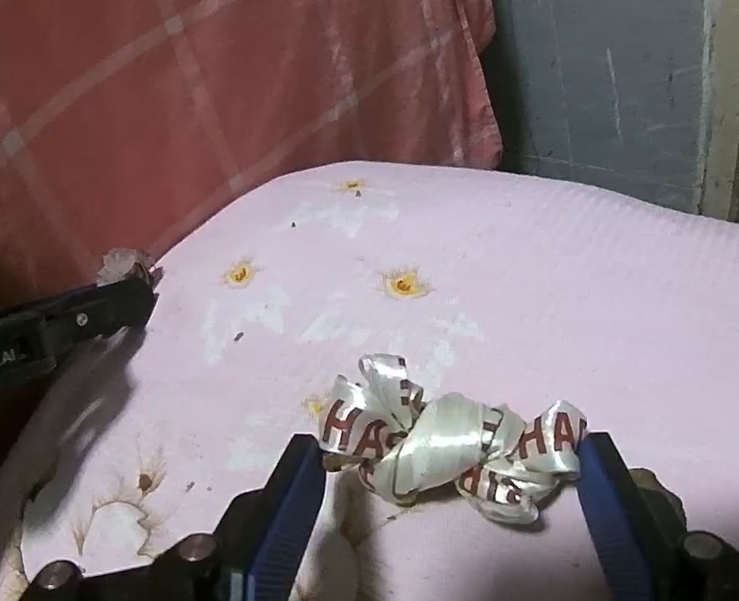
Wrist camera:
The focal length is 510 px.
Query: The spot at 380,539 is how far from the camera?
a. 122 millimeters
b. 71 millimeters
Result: a.
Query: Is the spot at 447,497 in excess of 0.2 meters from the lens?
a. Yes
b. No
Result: b.
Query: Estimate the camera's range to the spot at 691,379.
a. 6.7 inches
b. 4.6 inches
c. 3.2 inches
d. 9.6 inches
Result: b.
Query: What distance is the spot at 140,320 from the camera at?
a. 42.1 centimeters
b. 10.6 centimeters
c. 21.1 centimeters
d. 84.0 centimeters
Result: c.
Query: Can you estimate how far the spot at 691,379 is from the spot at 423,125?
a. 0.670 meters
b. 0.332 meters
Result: b.
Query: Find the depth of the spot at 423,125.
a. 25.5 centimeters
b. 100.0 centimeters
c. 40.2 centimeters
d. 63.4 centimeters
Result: c.
